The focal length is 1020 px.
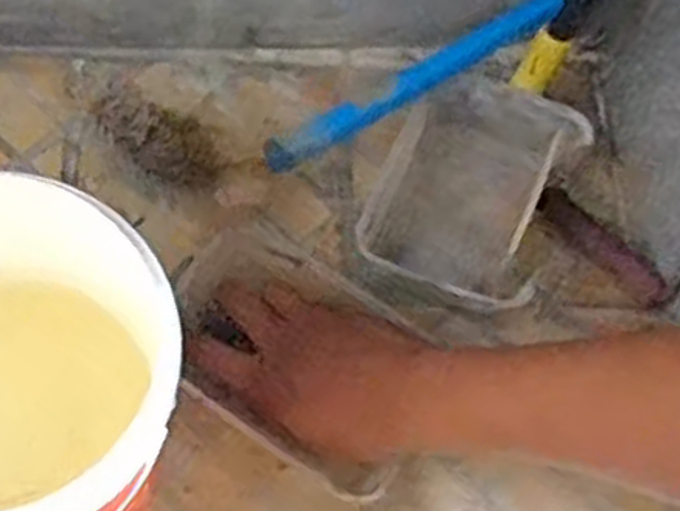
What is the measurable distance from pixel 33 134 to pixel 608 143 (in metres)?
0.420

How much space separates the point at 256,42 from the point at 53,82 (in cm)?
15.6

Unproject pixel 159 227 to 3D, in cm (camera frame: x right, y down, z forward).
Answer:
(-12.6, -2.0, 70.2)

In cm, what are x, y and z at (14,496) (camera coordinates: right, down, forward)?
(-18.4, 13.7, 56.1)

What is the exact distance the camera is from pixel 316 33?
0.777 metres

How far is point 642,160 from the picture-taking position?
0.745 meters

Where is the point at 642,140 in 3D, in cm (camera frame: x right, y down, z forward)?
(20.5, -7.9, 74.9)

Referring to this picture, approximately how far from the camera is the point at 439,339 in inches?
27.57

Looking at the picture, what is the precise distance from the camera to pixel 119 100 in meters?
0.618

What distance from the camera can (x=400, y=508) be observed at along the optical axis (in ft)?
2.111

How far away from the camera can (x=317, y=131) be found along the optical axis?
70.3 cm

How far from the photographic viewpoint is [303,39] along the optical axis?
0.777 m

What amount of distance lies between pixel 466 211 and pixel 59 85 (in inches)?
12.28

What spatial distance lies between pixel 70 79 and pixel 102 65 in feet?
0.087

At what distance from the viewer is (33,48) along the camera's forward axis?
73.8 centimetres

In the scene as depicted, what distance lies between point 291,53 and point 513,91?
0.168 metres

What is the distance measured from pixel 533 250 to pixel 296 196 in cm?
16.6

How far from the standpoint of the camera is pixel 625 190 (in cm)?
76.3
